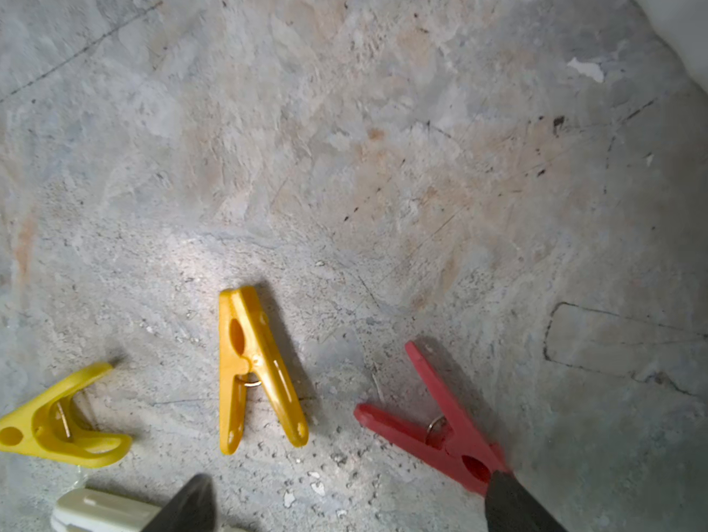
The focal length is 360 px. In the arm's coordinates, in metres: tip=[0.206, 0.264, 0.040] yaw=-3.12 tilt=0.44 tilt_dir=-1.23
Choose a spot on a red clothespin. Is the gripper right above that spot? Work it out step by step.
Red clothespin: pixel (453, 448)
Spot straight below the gripper: (358, 433)
Offset right in the image ≈ 0.032 m
Offset up in the image ≈ 0.000 m
Image right, in the arm's axes = (cos(yaw), sin(yaw)) = (cos(-3.12), sin(-3.12)) = (-1.000, -0.022)
Image up, in the arm's axes = (-sin(yaw), cos(yaw)) = (0.022, -1.000)
Move = offset right × image right + offset up × image up = 0.032 × (-1.000, -0.022) + 0.000 × (0.022, -1.000) = (-0.032, -0.001) m
New position = tip + move = (0.206, 0.264) + (-0.032, -0.001) = (0.174, 0.263) m
Distance to move = √((-0.032)² + (-0.001)²) = 0.032 m
Lined up (within 0.02 m)? 0.032 ≥ 0.02, so no
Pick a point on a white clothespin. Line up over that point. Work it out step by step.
White clothespin: pixel (97, 520)
Spot straight below the gripper: (358, 433)
Offset right in the image ≈ -0.096 m
Offset up in the image ≈ -0.032 m
Image right, in the arm's axes = (cos(yaw), sin(yaw)) = (cos(-3.12), sin(-3.12)) = (-1.000, -0.022)
Image up, in the arm's axes = (-sin(yaw), cos(yaw)) = (0.022, -1.000)
Move = offset right × image right + offset up × image up = -0.096 × (-1.000, -0.022) + (-0.032) × (0.022, -1.000) = (0.095, 0.034) m
New position = tip + move = (0.206, 0.264) + (0.095, 0.034) = (0.301, 0.298) m
Distance to move = √(0.095² + 0.034²) = 0.101 m
Lined up already (within 0.02 m)? 0.101 ≥ 0.02, so no
